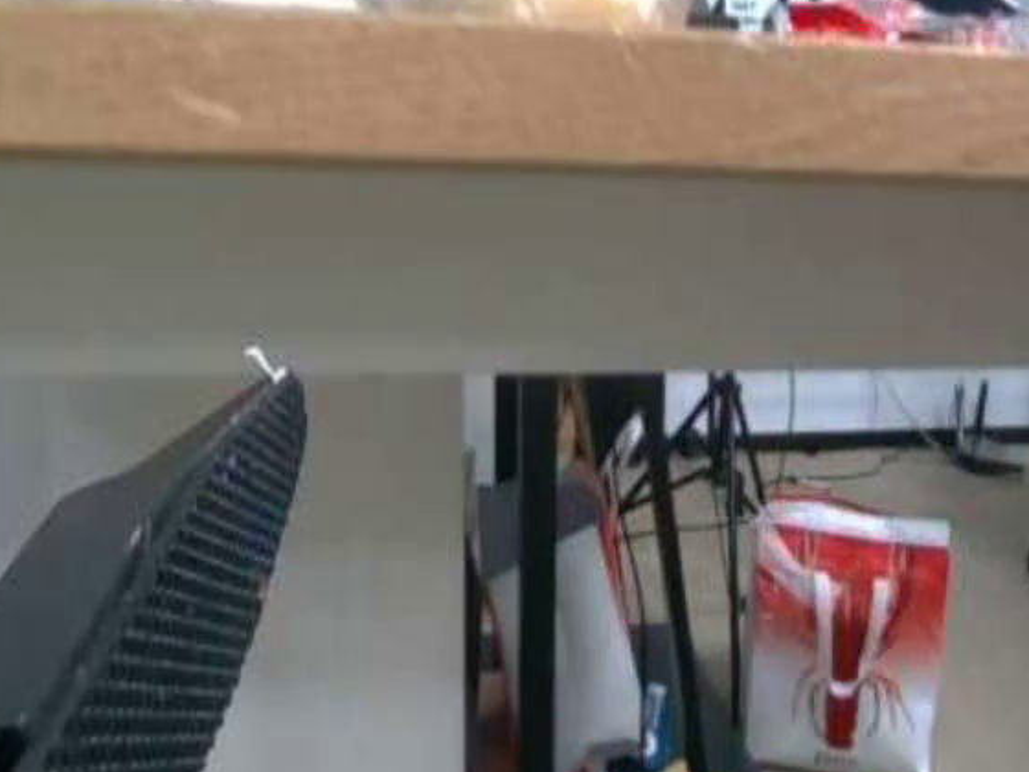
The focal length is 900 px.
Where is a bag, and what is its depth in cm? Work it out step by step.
Location: (848, 618)
Edge pixels: (748, 629), (942, 646)
Span in pixels = √((942 − 748)² + (646 − 629)²) = 195 px
True span ≈ 29.2 cm
Distance = focal length × true span / span in pixels = 900 × 29.2 / 195 = 134.8 cm
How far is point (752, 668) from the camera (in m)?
1.395
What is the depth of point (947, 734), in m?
1.514
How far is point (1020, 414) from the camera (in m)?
3.274
